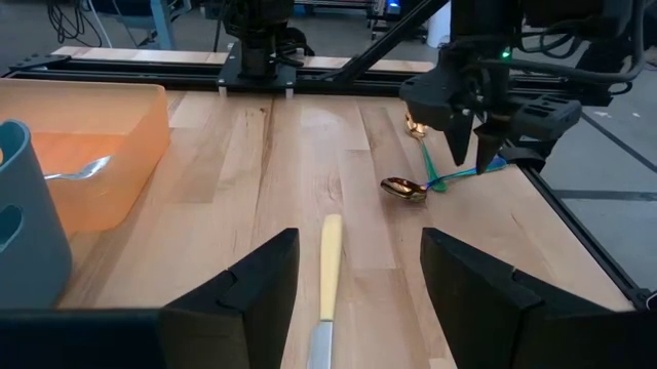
### Out of the point at x=188, y=209 and the point at x=201, y=124, which one is the farther away?
point at x=201, y=124

### Which one is closer to the lens, the point at x=240, y=109 or the point at x=439, y=329, in this image?
point at x=439, y=329

### Estimate how far the point at x=439, y=329 lies from the point at x=578, y=194 in the physical scene. Answer in inches. Leave out the unit.
70.7

